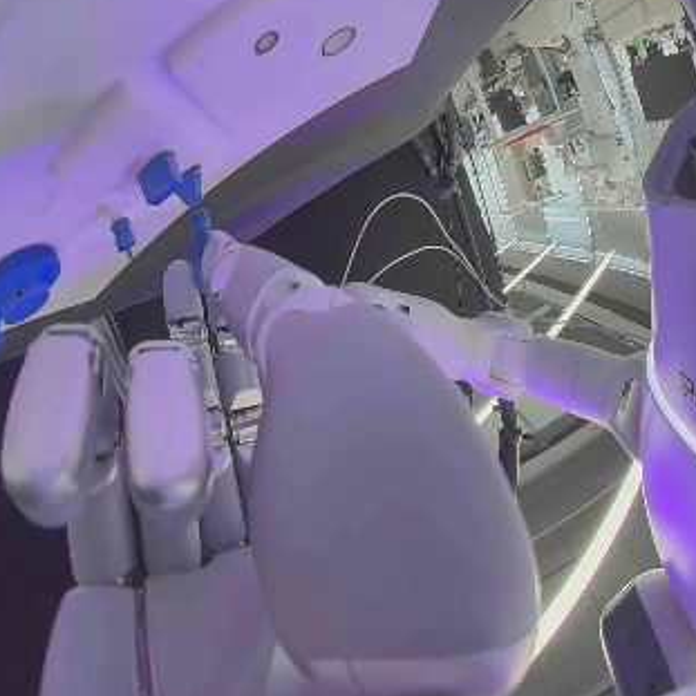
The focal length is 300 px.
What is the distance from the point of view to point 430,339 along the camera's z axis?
14.20 inches

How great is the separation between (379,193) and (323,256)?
177 mm

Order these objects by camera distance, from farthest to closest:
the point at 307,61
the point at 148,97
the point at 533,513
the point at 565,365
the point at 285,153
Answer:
the point at 533,513
the point at 565,365
the point at 285,153
the point at 307,61
the point at 148,97

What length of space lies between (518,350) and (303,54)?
45.5 cm

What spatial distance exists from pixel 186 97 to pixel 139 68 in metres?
0.035

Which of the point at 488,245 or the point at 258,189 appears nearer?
the point at 258,189

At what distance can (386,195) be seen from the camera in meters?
0.674

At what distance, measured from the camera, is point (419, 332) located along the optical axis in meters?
0.350

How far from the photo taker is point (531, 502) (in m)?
2.974

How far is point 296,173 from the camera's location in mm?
384

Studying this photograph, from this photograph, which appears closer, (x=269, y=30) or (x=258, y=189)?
(x=269, y=30)

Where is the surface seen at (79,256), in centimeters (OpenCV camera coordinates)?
(-20.4, -6.0, 17.0)

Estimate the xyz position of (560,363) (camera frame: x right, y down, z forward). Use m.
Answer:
(0.335, 0.017, 0.417)

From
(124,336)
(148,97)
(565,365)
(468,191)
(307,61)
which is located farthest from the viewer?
(468,191)

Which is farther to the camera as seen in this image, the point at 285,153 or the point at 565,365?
the point at 565,365

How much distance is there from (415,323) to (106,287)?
369mm

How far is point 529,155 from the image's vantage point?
2699mm

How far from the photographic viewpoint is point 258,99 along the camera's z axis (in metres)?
0.157

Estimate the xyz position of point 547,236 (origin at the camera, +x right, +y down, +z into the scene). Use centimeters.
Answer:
(283.6, -124.9, 372.6)

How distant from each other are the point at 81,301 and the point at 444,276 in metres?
0.696

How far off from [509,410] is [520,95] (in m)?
3.322

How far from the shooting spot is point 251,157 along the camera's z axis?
0.793 ft

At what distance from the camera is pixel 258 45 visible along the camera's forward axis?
0.111m
